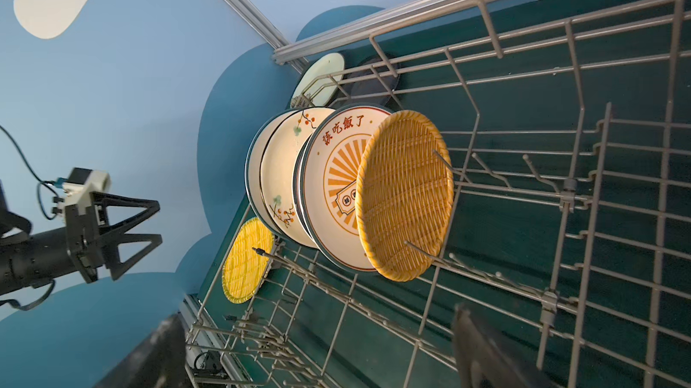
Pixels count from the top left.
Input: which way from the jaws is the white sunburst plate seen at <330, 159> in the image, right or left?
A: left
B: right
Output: B
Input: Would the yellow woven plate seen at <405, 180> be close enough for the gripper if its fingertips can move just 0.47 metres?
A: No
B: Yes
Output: B
